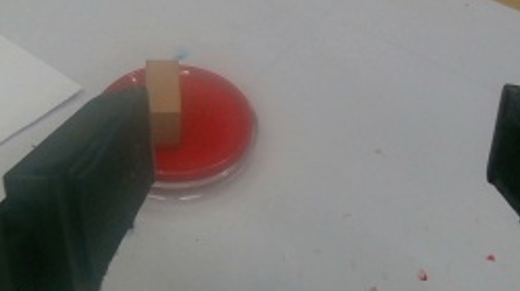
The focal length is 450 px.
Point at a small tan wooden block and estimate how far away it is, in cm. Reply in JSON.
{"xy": [163, 69], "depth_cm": 20.7}
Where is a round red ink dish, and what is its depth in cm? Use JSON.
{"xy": [196, 165], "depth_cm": 19.9}
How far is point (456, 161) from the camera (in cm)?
25.8
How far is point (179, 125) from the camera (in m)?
0.195
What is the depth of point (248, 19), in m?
0.322
